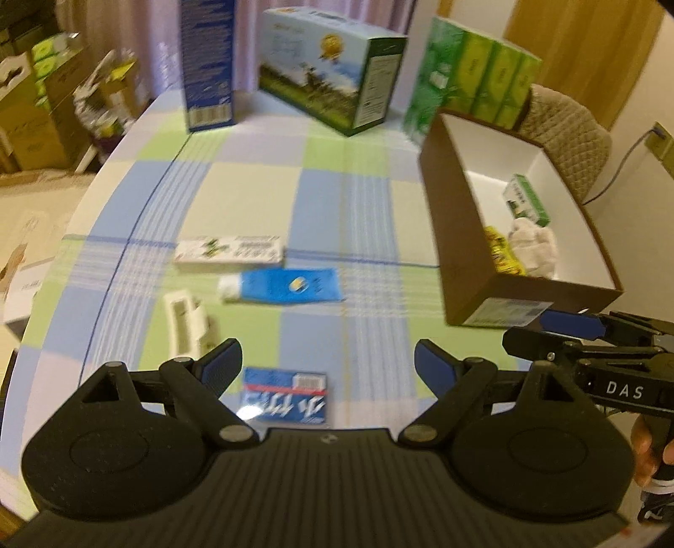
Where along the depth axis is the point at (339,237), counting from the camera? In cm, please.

39.3 centimeters.

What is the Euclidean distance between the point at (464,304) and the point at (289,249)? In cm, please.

20.7 centimeters

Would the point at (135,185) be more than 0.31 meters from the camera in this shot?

yes

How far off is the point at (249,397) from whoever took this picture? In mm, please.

Roughly 239 millimeters from the viewpoint.

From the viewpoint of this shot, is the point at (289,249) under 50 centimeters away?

yes

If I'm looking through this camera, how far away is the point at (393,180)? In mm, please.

475 millimeters from the camera.

